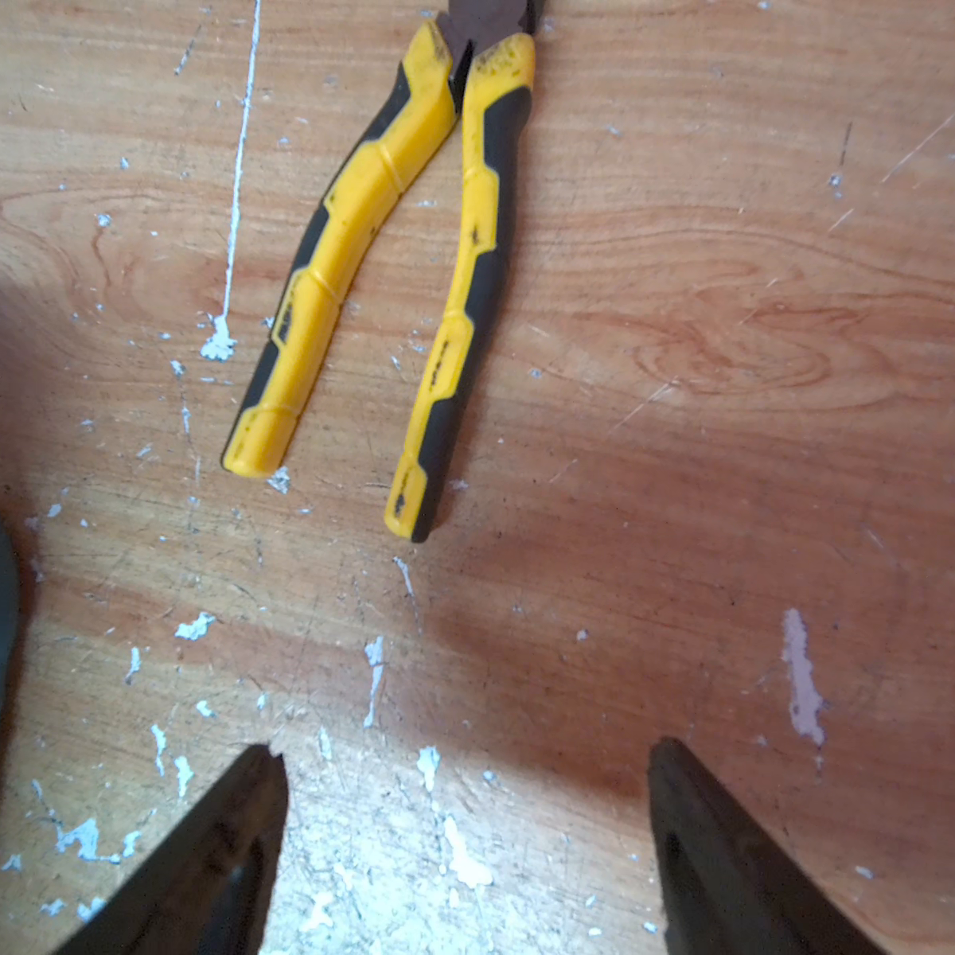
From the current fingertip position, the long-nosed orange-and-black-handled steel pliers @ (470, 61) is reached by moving 0.1 centimeters right, 11.4 centimeters up and 11.1 centimeters forward.
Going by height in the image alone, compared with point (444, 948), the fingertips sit higher.
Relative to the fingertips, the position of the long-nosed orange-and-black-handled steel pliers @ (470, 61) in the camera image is higher.
